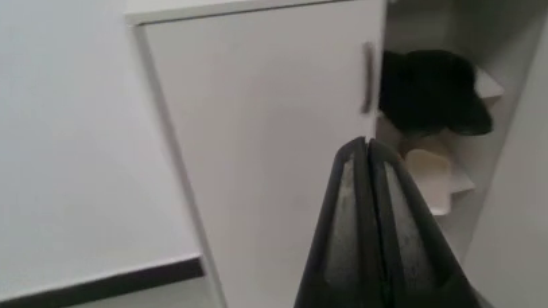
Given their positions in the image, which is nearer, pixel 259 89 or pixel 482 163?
pixel 259 89

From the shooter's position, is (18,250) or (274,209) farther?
(18,250)

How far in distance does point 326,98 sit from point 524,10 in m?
0.295

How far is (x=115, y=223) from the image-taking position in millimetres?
876

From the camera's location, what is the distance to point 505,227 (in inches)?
25.40

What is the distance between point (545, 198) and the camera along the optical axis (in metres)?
0.558

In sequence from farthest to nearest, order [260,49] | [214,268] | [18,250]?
[18,250] → [214,268] → [260,49]

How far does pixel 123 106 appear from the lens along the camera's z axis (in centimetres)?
72.3

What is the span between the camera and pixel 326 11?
1.325 feet

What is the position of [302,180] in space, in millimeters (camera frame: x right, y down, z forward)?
(35, 32, 533)

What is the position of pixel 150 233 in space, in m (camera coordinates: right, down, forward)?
(-0.241, 0.158, 0.910)

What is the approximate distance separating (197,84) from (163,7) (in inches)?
2.88

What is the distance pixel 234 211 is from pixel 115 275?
534mm

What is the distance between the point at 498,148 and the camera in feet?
2.077

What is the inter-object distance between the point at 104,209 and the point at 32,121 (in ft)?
0.677

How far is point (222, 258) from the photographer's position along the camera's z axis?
0.590 meters

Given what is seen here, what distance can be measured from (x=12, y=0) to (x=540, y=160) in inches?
27.93

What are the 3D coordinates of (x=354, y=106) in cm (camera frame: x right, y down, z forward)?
(8.9, -5.2, 48.0)

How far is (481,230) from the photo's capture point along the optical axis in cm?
69.7

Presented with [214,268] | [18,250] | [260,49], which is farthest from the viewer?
[18,250]

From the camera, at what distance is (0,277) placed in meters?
0.909

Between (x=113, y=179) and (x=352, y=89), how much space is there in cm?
51.0

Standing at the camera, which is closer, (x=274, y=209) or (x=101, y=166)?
(x=274, y=209)
